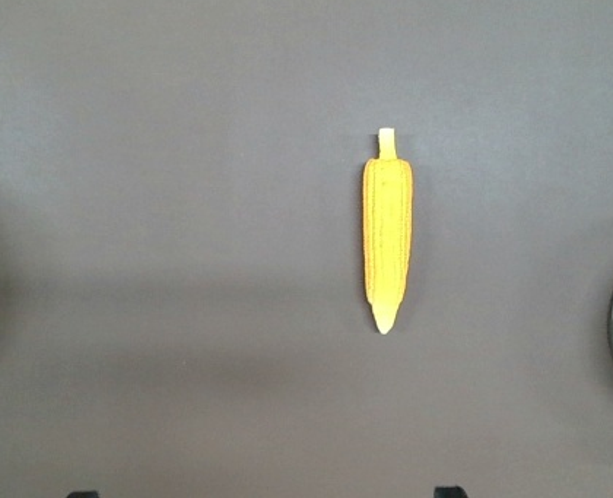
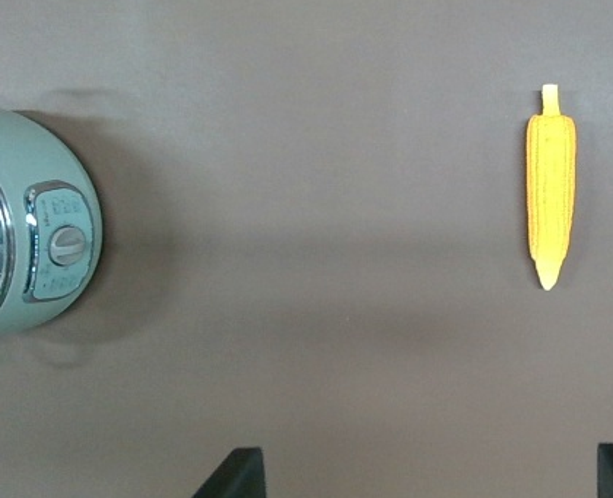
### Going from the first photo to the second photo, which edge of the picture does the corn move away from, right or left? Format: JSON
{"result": "left"}

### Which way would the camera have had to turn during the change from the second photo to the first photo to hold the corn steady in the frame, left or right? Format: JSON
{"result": "left"}

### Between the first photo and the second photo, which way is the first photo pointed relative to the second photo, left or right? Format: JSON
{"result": "right"}

